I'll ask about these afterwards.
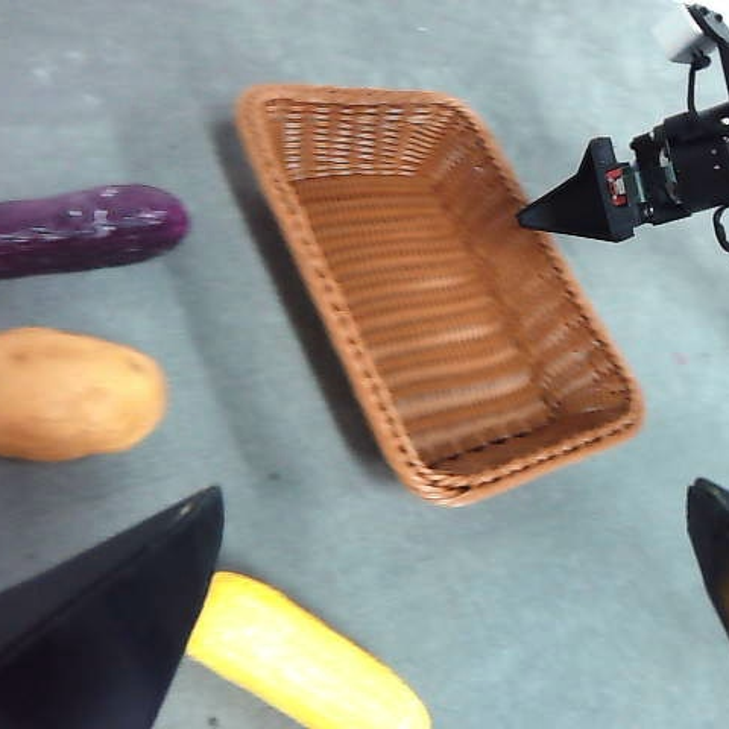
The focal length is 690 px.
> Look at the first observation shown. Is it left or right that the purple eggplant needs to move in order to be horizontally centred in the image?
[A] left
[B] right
B
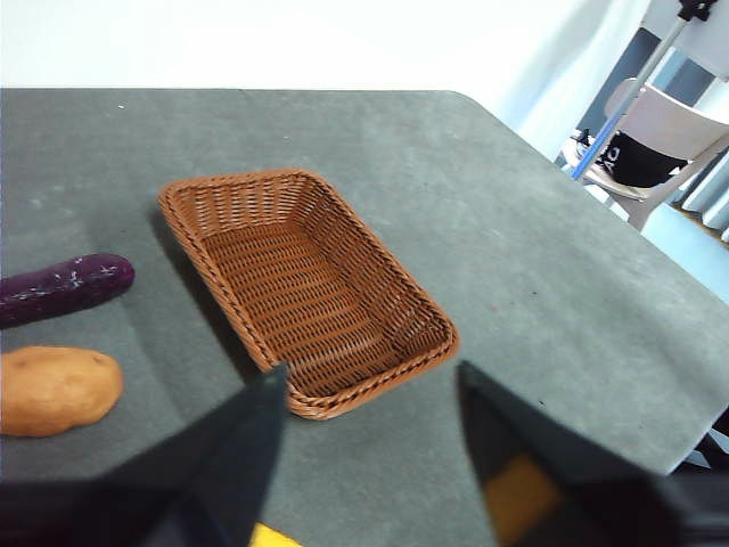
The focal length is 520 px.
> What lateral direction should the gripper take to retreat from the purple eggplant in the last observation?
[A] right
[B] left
A
